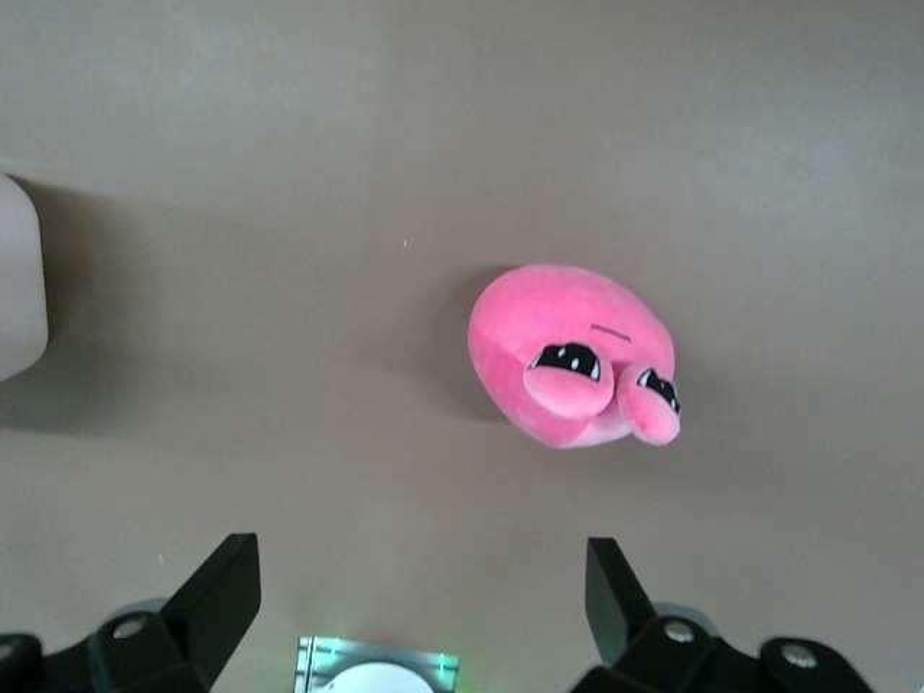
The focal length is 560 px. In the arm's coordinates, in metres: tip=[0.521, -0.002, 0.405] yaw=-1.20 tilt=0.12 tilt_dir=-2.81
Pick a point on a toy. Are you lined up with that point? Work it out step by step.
Toy: pixel (572, 357)
Where the gripper would land: (452, 311)
Error right in the image ≈ 0.088 m
Error up in the image ≈ -0.004 m
Image right, in the arm's axes = (cos(yaw), sin(yaw)) = (cos(-1.20), sin(-1.20)) = (0.362, -0.932)
Image up, in the arm's axes = (-sin(yaw), cos(yaw)) = (0.932, 0.362)
Move = error right × image right + error up × image up = 0.088 × (0.362, -0.932) + (-0.004) × (0.932, 0.362) = (0.028, -0.083) m
New position = tip + move = (0.521, -0.002) + (0.028, -0.083) = (0.549, -0.085) m
Length of the move = √(0.028² + (-0.083)²) = 0.088 m
Lined up (within 0.02 m)? 0.088 ≥ 0.02, so no
